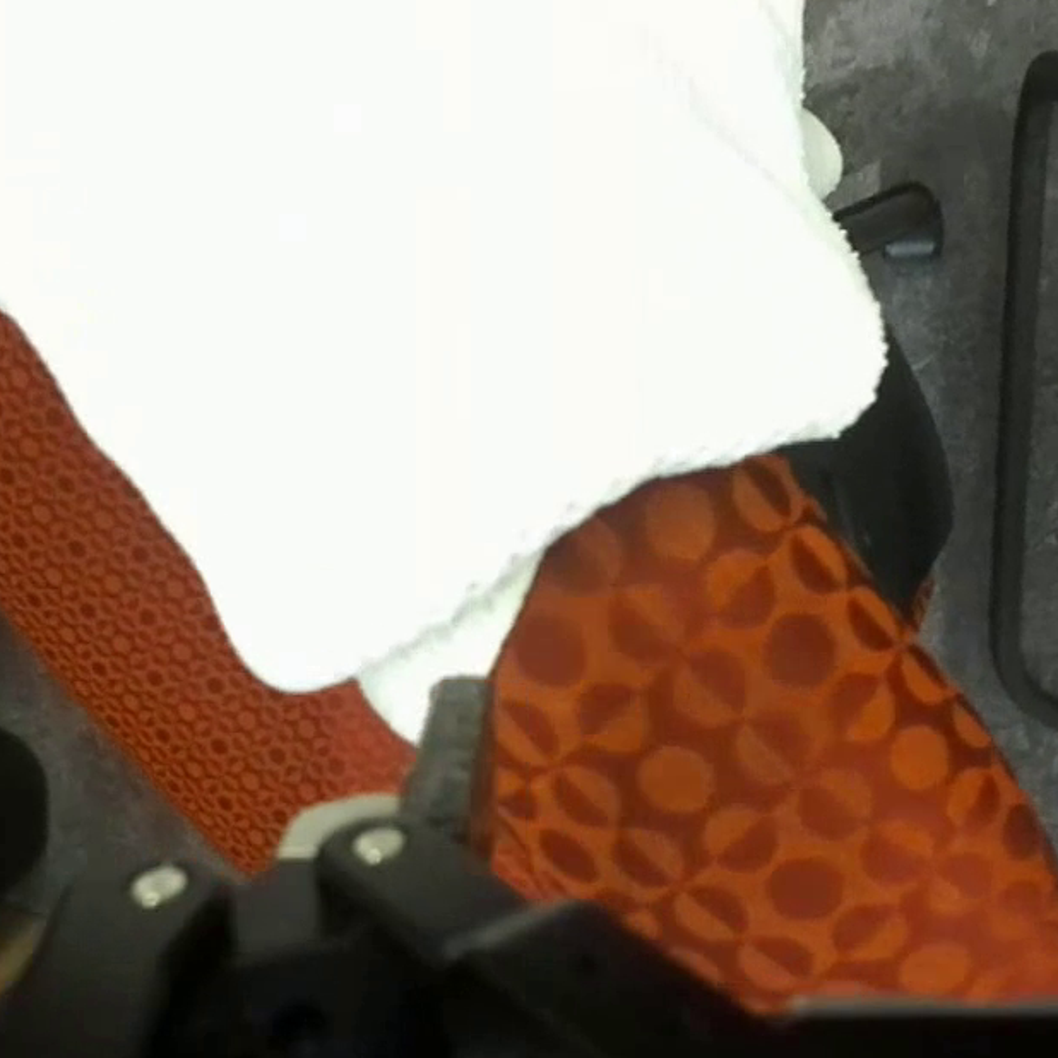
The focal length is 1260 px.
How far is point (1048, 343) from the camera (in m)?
1.08
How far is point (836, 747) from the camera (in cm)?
20.5
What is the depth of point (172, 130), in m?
0.21
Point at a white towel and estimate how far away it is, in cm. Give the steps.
Pixel: (370, 199)
Opposite edges: (31, 338), (882, 338)
Span in pixels = 882 - 31 = 851 px
Actual span ~ 15.0 cm
Depth = focal length * actual span / span in pixels = 1260 * 15.0 / 851 = 22.2 cm
